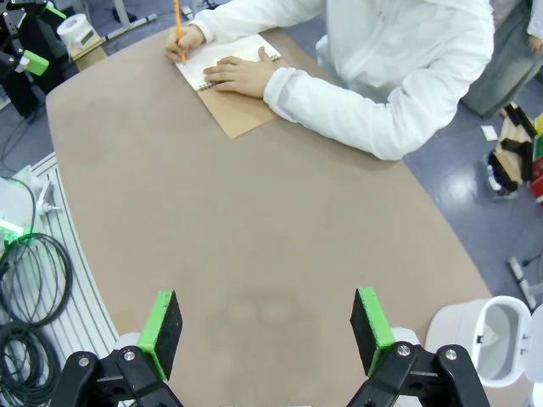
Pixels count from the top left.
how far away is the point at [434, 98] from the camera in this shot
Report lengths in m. Roughly 0.47 metres.
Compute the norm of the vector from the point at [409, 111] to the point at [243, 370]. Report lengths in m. Around 0.50 metres.
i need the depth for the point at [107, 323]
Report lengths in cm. I'd estimate 56 centimetres.
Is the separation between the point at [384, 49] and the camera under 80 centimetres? Yes.
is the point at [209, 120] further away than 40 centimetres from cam Yes.
